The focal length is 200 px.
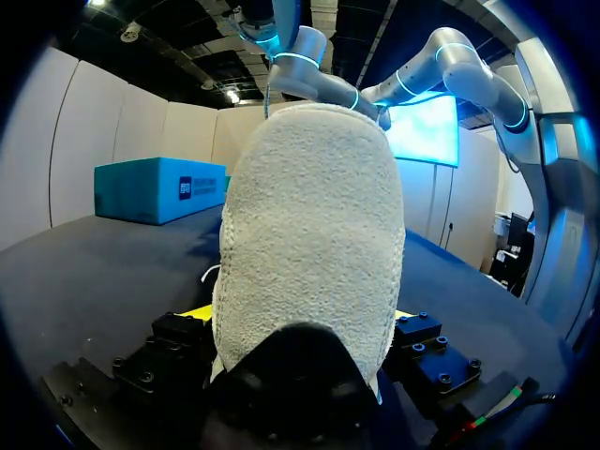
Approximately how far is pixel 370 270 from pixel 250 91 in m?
6.46

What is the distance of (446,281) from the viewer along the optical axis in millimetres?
221

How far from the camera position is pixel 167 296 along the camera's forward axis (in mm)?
142

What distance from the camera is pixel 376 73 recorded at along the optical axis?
3431 mm

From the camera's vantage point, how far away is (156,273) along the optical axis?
0.17m

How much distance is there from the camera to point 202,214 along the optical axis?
18.93 inches

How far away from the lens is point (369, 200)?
0.07m

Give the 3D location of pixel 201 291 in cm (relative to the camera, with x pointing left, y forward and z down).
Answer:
(9.1, 16.4, 5.8)

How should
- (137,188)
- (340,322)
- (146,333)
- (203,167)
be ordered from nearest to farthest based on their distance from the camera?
(340,322)
(146,333)
(137,188)
(203,167)

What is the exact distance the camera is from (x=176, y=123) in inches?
76.14

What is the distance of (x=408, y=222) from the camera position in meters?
1.97

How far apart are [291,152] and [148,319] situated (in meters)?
0.15

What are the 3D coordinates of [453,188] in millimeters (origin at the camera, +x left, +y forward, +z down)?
(-1824, 1769, -478)

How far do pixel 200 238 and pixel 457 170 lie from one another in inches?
102.08

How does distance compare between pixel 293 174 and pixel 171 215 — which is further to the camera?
pixel 171 215

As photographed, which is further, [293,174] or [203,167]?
[203,167]

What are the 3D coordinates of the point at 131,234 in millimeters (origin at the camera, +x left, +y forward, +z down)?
(301, 265, 9)

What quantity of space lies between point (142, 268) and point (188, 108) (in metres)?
2.81

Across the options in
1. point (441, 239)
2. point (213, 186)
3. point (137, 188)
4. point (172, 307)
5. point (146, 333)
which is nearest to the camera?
point (146, 333)

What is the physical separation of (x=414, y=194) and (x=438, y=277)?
2017 millimetres

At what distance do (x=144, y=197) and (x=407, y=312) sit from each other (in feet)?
1.57

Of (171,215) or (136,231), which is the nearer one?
(136,231)

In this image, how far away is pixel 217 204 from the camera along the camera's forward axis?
0.63m
